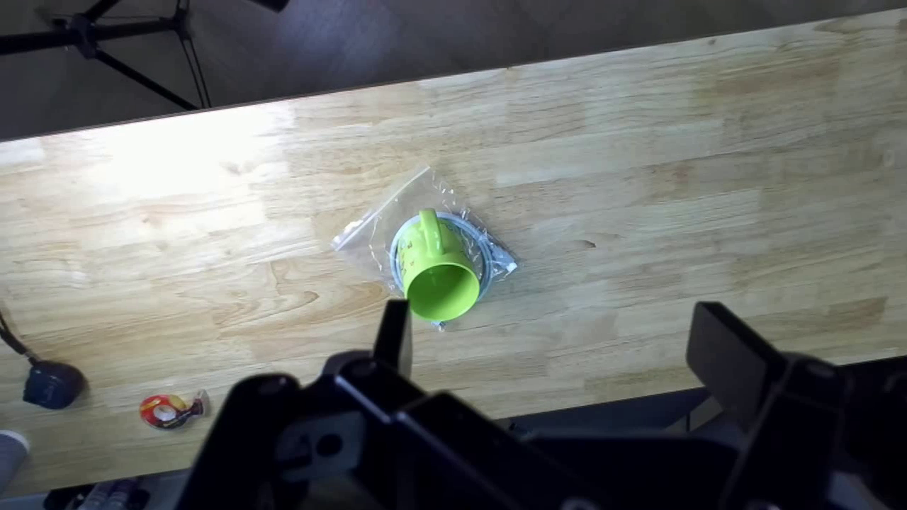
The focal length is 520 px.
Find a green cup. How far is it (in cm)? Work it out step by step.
Position in the image: (439, 277)
Edge pixels: (413, 224), (454, 317)
Size in the image = √((454 - 413)² + (317 - 224)²) = 102 px
Actual size ≈ 12.2 cm
Depth = focal length × actual size / size in the image = 520 × 12.2 / 102 = 62.2 cm
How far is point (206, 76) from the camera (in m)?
1.207
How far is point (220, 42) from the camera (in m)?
1.179
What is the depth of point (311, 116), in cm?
58.7
